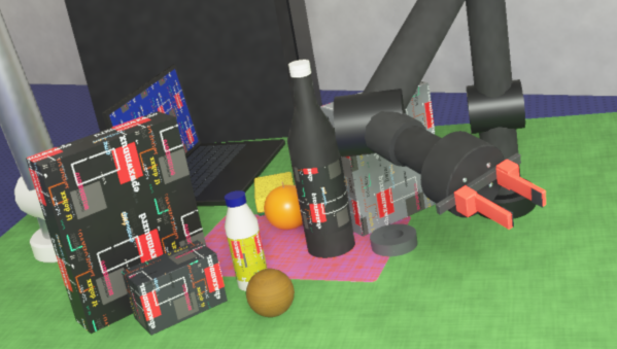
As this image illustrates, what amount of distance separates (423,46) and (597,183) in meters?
0.49

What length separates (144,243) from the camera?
4.079 feet

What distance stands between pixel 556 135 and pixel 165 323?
83.9 centimetres

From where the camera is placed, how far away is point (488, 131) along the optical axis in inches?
51.29

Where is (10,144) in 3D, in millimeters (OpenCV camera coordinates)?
(-491, -49, 1408)

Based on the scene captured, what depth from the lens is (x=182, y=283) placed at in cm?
119.9

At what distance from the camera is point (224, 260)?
4.483 feet

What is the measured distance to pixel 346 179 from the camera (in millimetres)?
1344

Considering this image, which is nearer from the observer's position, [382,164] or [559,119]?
[382,164]

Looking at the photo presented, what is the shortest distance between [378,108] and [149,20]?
1.66 metres

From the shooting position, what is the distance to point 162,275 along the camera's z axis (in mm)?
1179

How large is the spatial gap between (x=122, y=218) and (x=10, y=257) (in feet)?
1.35

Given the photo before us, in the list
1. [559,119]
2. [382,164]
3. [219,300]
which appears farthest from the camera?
[559,119]

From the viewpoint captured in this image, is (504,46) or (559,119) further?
(559,119)

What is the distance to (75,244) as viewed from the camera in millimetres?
1179

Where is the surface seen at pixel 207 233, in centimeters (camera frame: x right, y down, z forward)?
(-17.4, 10.1, 147.6)

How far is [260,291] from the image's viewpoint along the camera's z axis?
1.15 metres
